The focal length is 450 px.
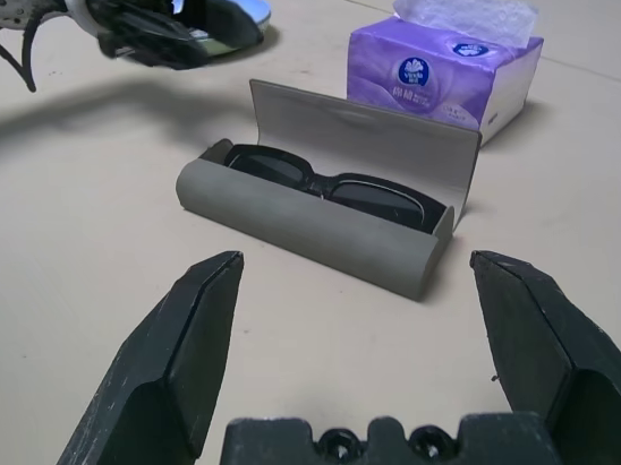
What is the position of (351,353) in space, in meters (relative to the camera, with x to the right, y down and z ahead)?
(0.018, 0.052, 0.193)

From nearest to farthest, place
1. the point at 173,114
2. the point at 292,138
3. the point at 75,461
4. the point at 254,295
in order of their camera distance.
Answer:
the point at 75,461
the point at 254,295
the point at 292,138
the point at 173,114

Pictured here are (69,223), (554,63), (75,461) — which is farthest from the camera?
(554,63)

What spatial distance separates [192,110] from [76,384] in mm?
255

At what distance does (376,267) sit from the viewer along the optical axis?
8.58 inches

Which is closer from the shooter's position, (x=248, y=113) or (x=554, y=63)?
(x=248, y=113)

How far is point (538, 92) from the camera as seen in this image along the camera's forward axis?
16.01 inches

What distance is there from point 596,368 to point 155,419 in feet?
0.249

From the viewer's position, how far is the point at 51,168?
304 millimetres

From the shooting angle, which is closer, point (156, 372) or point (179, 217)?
point (156, 372)

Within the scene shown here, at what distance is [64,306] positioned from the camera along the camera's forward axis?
211mm

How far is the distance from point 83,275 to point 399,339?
0.160 meters

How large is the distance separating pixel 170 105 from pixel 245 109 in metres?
0.065

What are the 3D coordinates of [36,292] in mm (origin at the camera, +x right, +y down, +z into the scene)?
(-134, 29, 217)

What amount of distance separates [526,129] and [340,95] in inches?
6.18

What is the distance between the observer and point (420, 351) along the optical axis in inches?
7.64

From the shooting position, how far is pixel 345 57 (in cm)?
47.4

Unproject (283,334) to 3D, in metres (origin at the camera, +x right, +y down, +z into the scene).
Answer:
(-0.012, 0.045, 0.200)

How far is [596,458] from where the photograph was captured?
0.074 metres

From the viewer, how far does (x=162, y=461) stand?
0.264ft

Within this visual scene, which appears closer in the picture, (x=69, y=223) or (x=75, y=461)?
(x=75, y=461)

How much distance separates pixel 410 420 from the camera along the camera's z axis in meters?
0.170

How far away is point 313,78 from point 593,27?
39.9cm
